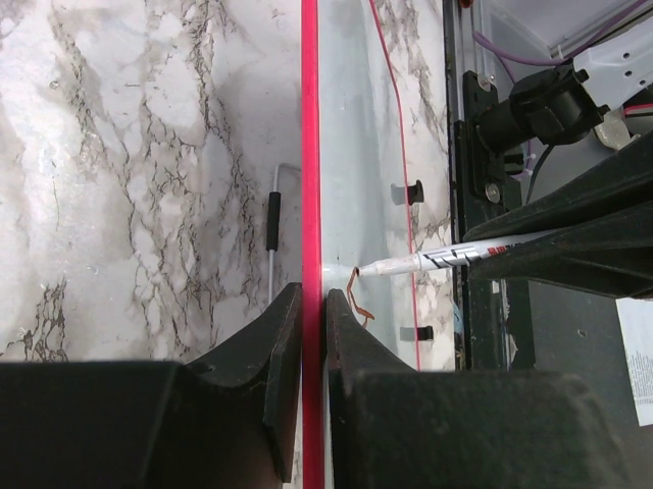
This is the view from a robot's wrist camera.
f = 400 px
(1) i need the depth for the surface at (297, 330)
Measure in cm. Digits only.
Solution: 12.1
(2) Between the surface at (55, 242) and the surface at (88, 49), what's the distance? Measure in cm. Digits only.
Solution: 15.2
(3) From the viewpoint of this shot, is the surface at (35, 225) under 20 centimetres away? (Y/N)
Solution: N
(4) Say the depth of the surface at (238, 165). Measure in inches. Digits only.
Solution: 13.6
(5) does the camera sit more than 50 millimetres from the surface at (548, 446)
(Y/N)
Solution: N
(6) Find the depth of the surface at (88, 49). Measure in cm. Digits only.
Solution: 29.9
